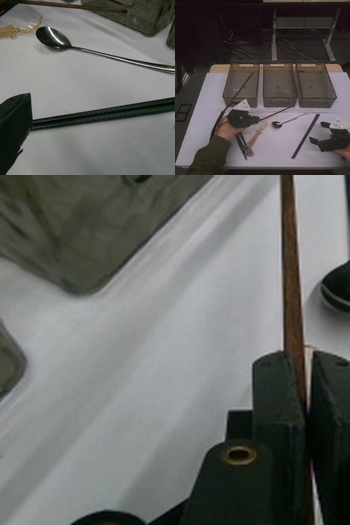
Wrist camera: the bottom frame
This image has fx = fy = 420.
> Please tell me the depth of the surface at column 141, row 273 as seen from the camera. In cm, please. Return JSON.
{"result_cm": 18.9}
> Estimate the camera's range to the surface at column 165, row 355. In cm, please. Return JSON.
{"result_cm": 16.6}
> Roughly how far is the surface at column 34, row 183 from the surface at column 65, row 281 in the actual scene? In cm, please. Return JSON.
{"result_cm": 4.6}
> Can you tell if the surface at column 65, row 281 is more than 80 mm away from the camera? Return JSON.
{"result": true}
